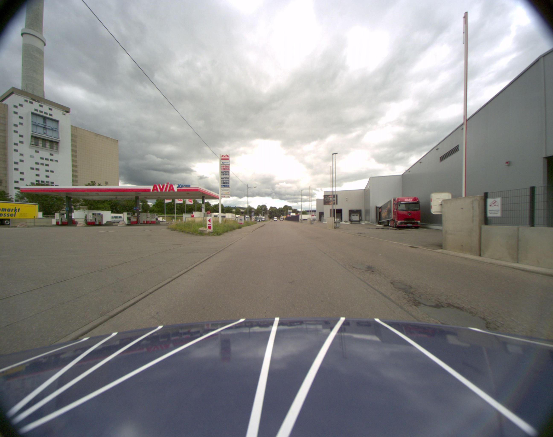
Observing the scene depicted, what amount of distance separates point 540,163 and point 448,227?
788 cm

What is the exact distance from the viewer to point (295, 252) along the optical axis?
8478 mm

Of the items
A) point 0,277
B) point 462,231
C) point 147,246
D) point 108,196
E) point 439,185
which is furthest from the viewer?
point 108,196

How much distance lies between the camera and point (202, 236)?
15.9m

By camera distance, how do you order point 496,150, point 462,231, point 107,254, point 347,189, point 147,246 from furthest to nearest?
point 347,189
point 496,150
point 147,246
point 107,254
point 462,231

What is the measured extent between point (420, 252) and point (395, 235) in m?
6.42

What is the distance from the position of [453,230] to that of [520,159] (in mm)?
9026

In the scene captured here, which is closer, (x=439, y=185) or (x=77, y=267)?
(x=77, y=267)

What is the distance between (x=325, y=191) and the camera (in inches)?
2344

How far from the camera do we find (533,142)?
1042cm

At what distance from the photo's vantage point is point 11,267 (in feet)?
21.4

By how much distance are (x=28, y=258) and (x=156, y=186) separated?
65.3 ft

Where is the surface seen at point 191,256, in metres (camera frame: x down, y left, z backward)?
(1.55, 3.71, -8.40)

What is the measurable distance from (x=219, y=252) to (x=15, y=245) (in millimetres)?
12350

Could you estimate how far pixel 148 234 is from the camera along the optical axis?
1647cm

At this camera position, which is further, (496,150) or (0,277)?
(496,150)

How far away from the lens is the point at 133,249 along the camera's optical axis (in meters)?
9.97

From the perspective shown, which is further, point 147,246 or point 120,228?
point 120,228

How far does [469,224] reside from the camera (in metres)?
6.93

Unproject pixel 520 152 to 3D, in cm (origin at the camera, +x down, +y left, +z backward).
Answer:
(-394, -1405, -1125)

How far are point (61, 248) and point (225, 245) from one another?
841 centimetres

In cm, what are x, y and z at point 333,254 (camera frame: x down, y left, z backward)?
(140, -232, -804)

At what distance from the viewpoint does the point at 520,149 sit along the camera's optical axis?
1126 centimetres
